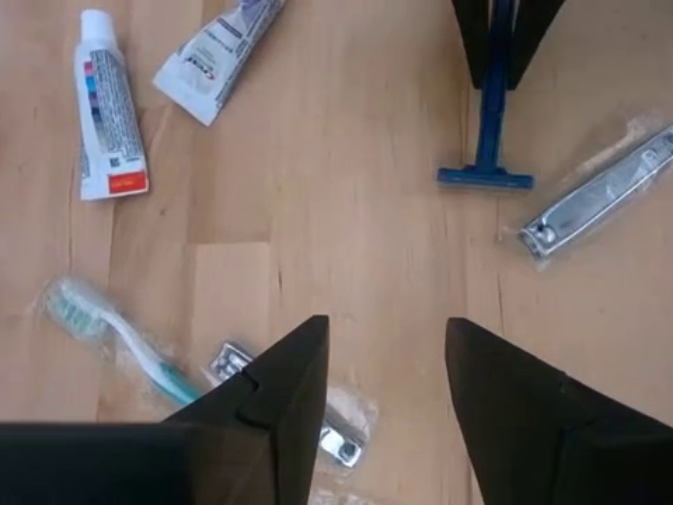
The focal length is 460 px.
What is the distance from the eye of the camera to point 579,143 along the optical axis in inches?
7.56

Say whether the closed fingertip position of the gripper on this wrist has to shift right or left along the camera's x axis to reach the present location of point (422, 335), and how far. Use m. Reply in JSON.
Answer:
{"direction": "right", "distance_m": 0.023}

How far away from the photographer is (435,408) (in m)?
0.191

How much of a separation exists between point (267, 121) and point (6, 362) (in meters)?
0.192

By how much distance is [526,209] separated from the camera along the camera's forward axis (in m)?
0.193

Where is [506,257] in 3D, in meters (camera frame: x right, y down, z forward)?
(0.073, 0.002, 0.193)

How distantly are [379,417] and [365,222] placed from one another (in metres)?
0.087

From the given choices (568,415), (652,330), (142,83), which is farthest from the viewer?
(142,83)

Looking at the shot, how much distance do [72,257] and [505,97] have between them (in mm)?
234

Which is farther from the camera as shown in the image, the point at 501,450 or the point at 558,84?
the point at 558,84

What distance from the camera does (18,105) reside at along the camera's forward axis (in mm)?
278

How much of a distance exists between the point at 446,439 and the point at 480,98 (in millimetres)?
151

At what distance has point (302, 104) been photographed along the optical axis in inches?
9.03

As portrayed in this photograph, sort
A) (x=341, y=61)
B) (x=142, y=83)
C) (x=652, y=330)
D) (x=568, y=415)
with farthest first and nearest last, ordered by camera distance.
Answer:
(x=142, y=83)
(x=341, y=61)
(x=652, y=330)
(x=568, y=415)

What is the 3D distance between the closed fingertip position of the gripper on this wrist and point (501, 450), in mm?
39

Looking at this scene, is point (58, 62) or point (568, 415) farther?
point (58, 62)

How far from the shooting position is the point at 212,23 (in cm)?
23.1

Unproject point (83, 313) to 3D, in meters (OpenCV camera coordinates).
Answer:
(-0.127, 0.031, 0.231)

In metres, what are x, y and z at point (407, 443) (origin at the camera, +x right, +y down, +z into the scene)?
(0.030, 0.082, 0.191)

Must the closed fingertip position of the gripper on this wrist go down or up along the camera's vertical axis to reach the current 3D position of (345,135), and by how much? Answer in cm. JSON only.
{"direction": "up", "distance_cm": 7.6}

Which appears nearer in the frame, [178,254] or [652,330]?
[652,330]

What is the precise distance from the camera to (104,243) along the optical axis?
0.809 ft

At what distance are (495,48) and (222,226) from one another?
0.497 ft

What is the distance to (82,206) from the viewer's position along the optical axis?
25.4cm

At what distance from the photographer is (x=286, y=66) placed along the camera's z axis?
235mm

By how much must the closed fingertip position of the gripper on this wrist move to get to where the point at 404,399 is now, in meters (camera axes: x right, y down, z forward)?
(0.015, 0.044, 0.086)

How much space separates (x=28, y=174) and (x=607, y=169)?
302 millimetres
